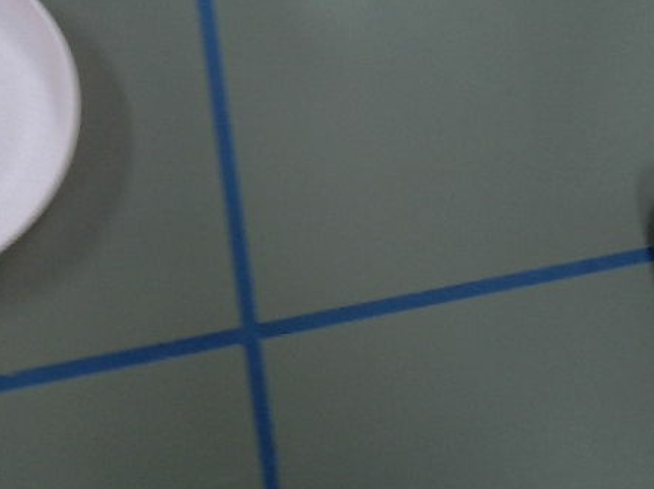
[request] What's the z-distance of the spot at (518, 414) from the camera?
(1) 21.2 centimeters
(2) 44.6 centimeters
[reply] 2
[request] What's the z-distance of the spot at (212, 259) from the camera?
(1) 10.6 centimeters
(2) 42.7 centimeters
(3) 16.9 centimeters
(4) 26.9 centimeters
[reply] 2
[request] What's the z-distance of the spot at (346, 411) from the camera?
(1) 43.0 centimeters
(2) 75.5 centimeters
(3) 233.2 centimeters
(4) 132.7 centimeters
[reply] 1
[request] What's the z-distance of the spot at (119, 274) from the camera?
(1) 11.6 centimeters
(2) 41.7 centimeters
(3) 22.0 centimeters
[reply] 2
